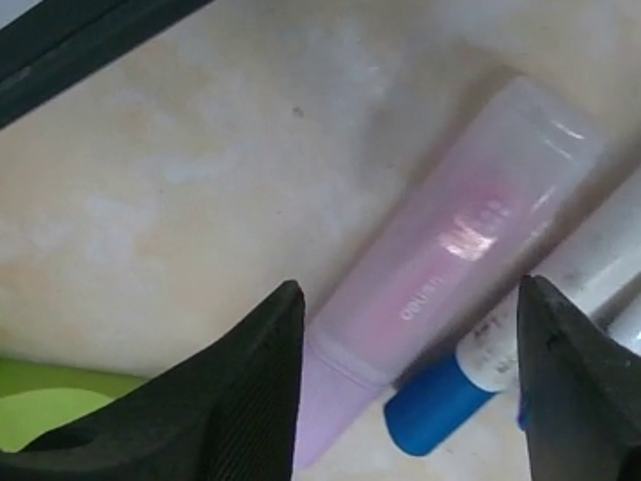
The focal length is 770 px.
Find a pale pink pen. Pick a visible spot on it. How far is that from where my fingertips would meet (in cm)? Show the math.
Where the fingertips would meet: at (415, 297), depth ≈ 14.9 cm
Pale pink pen: at (467, 224), depth ≈ 15.5 cm
Ahead = object depth - fingertip depth = 15.5 - 14.9 = 0.6 cm
Right of the fingertips ≈ 1.0 cm
Down from the fingertips ≈ -1.4 cm
Straight-line distance = sqrt(ahead^2 + right^2 + down^2) = sqrt(0.6^2 + 1.0^2 + (-1.4)^2) = 1.8 cm
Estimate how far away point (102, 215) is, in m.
0.19
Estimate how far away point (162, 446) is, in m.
0.07
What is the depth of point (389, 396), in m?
0.20
